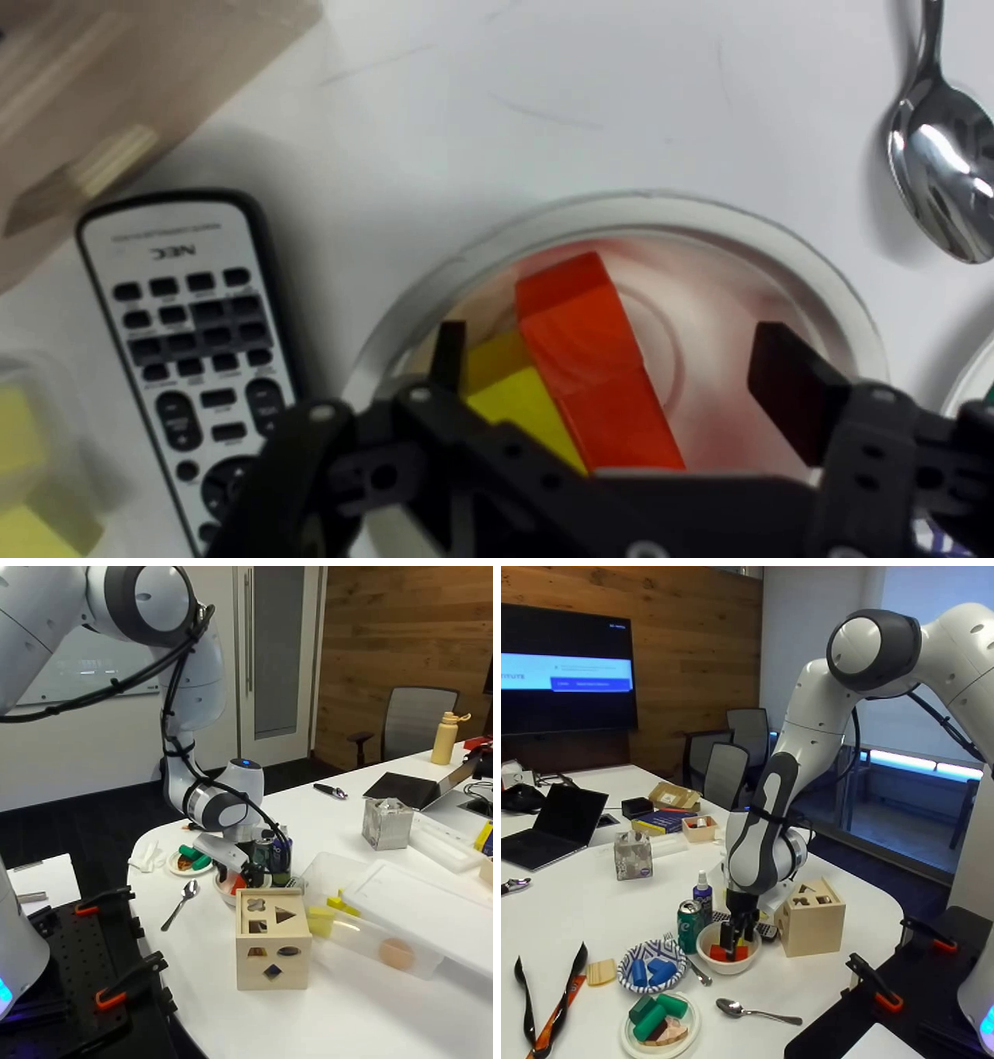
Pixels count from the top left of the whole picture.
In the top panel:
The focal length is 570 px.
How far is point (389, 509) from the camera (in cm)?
15.9
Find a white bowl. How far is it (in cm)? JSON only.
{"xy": [661, 209], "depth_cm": 13.1}
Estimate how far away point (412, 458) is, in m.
0.115
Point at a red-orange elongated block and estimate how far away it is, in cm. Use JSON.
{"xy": [597, 364], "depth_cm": 16.8}
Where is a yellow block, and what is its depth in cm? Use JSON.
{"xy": [527, 403], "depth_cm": 17.1}
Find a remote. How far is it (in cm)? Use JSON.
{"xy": [187, 311], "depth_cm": 17.0}
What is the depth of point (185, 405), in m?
0.178
